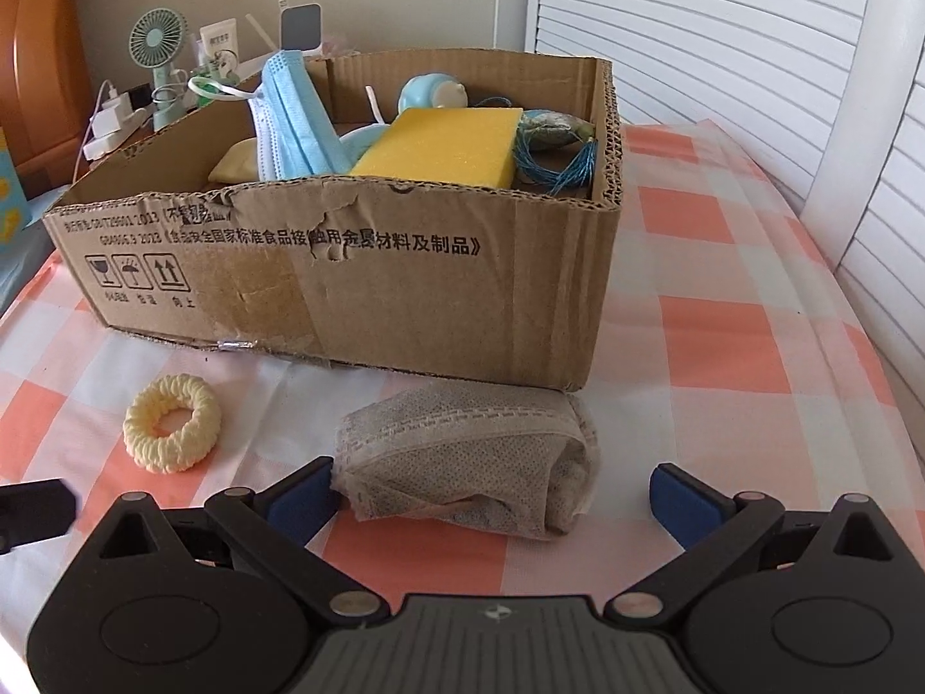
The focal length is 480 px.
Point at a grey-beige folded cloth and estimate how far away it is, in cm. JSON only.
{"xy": [469, 459], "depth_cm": 12.8}
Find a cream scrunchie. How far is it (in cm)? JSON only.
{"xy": [173, 421], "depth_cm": 15.5}
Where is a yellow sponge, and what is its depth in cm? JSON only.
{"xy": [443, 146], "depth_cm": 20.5}
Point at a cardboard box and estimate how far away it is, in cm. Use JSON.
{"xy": [358, 273], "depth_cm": 13.8}
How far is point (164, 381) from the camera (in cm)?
15.5
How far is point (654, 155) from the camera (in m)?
0.324
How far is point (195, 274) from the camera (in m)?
0.149
